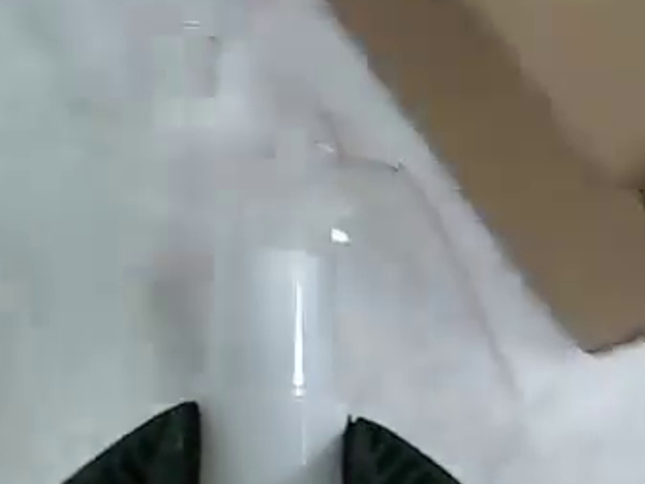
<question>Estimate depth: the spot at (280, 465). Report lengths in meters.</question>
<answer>0.131 meters</answer>
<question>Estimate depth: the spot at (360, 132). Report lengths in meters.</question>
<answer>0.259 meters</answer>
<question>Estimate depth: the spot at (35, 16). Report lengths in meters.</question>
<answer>0.248 meters</answer>
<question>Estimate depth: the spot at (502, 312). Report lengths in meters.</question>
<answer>0.248 meters</answer>
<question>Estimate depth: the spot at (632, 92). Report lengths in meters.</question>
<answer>0.286 meters</answer>
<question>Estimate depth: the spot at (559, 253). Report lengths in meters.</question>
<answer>0.233 meters</answer>
